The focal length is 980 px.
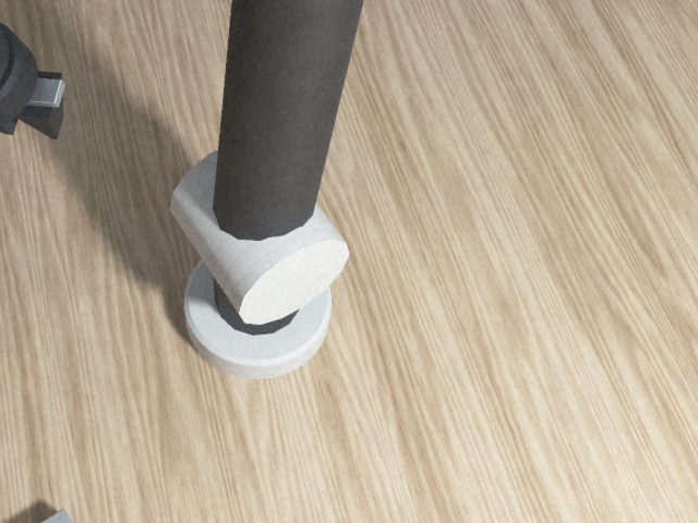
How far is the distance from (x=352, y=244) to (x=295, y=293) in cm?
18.2

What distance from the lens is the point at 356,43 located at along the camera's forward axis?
1.05 m

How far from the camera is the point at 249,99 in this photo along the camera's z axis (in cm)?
58.5

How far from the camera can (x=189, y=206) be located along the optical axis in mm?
729

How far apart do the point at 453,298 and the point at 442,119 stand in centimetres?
20.7

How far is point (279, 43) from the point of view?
54.0 centimetres

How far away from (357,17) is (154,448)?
418 mm

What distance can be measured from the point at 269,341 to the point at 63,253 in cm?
21.7

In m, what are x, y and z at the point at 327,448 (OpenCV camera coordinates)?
(-0.018, 0.156, 0.817)

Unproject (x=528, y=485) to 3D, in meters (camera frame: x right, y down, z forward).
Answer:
(0.149, 0.186, 0.816)

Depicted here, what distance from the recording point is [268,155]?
2.029 feet

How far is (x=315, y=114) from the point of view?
0.60 meters

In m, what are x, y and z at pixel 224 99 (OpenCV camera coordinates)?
(-0.079, -0.102, 0.616)

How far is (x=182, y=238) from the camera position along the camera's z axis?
2.974ft

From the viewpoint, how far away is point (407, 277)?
0.91m

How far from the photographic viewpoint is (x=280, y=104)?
0.58 metres
